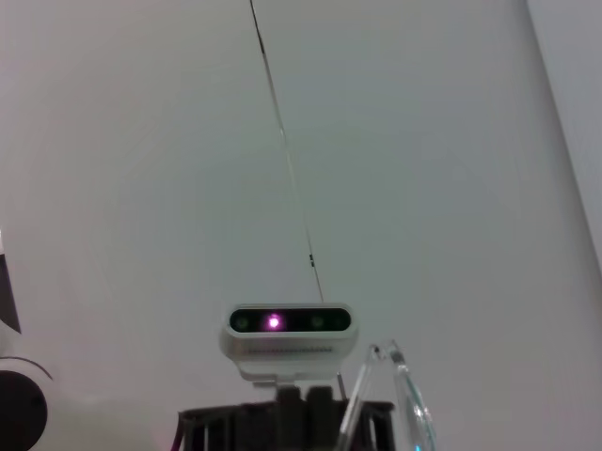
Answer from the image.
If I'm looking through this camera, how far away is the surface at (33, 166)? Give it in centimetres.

74.1 cm.

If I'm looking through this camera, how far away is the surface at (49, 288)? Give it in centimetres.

73.7 cm.

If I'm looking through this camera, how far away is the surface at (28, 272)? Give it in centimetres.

73.7 cm.

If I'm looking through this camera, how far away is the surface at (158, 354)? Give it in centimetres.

74.0 cm.

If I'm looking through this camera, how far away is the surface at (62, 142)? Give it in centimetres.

74.1 cm.

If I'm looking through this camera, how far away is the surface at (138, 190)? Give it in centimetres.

74.4 cm.

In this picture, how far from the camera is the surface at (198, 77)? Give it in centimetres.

74.2 cm.

